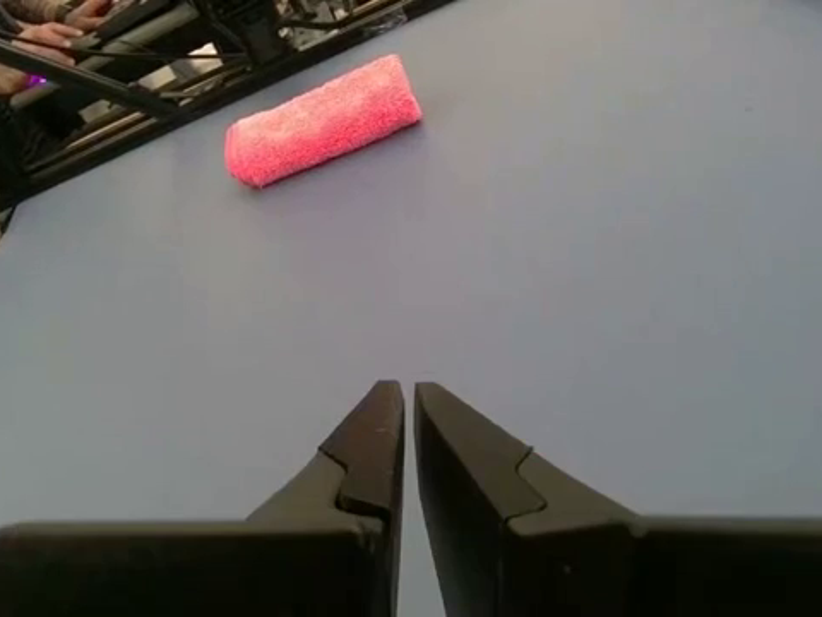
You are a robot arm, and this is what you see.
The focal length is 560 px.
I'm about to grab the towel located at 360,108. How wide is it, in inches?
2.3in
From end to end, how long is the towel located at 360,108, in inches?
6.6in
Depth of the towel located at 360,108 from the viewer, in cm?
45.4cm
